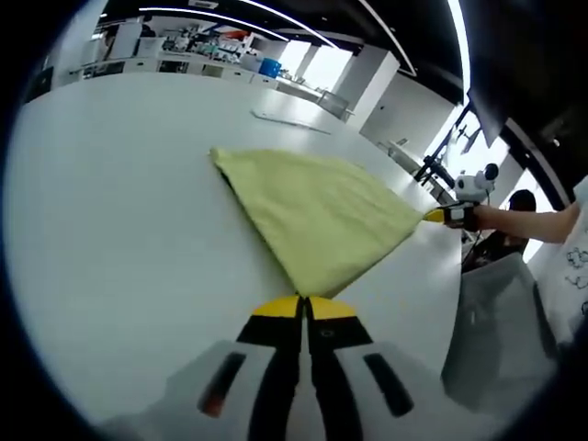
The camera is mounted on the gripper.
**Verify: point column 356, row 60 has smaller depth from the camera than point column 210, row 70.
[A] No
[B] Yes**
[A]

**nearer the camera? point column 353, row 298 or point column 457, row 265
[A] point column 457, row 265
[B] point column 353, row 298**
[B]

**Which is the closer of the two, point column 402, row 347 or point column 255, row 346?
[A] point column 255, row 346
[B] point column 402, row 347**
[A]

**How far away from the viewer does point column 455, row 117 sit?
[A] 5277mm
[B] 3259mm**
[B]

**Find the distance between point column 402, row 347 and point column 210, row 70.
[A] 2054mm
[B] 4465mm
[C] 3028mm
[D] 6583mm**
[C]

